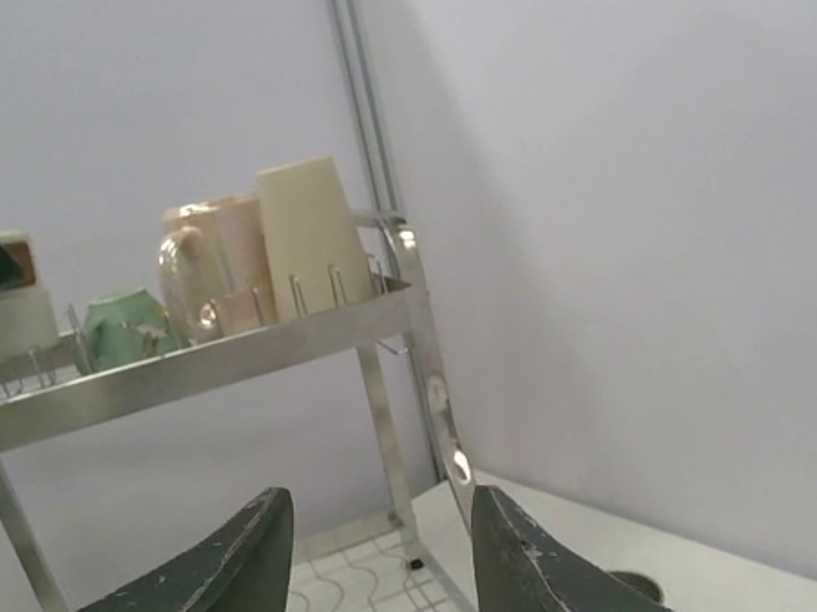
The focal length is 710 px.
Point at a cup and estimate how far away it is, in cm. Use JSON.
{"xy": [127, 326], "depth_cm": 54.8}
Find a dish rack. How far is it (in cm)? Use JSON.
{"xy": [375, 609], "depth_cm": 70.0}
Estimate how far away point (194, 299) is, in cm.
54.1
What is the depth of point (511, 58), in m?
0.728
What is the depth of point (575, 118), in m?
0.697
